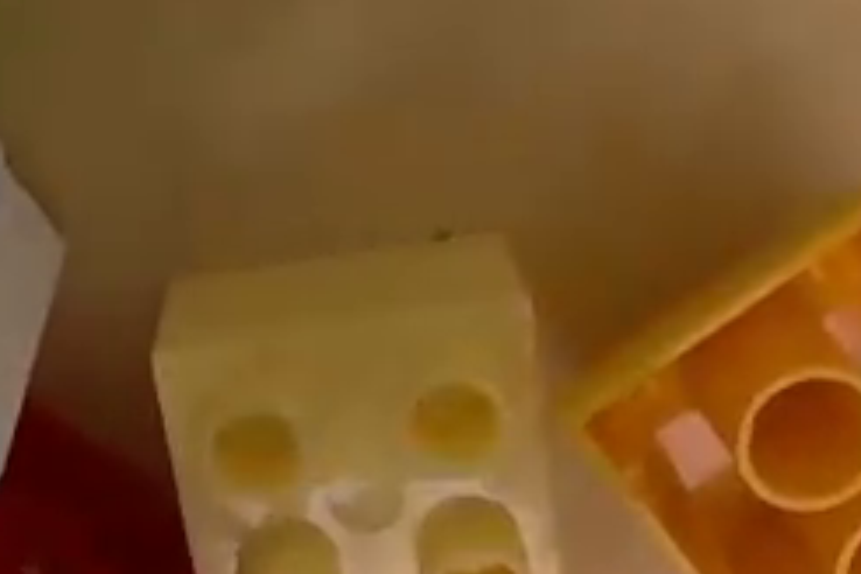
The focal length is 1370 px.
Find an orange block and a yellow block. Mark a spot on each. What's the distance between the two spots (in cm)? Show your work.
Orange block: at (817, 428), depth: about 11.9 cm
Yellow block: at (348, 400), depth: about 11.5 cm
Offset across the image: about 4.1 cm
Depth offset = 11.9 - 11.5 = 0.4 cm
Distance = sqrt(offset across the image^2 + depth offset^2) = sqrt(4.1^2 + 0.4^2) = 4.1 cm
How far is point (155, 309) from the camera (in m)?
0.13
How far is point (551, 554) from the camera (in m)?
0.12
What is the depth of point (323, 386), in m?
0.12
